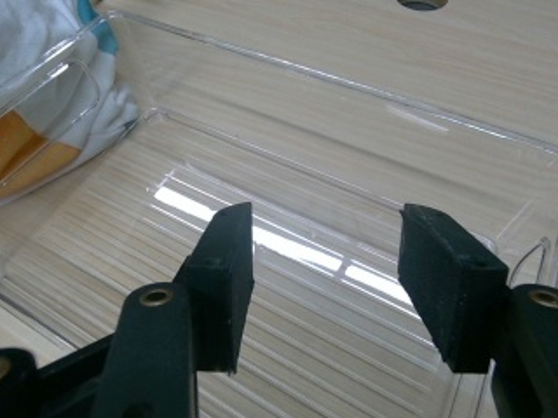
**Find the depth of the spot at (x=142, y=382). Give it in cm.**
approx. 5.1 cm

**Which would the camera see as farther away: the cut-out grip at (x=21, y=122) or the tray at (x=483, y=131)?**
the tray

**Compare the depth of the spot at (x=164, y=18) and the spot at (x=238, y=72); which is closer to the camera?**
the spot at (x=238, y=72)

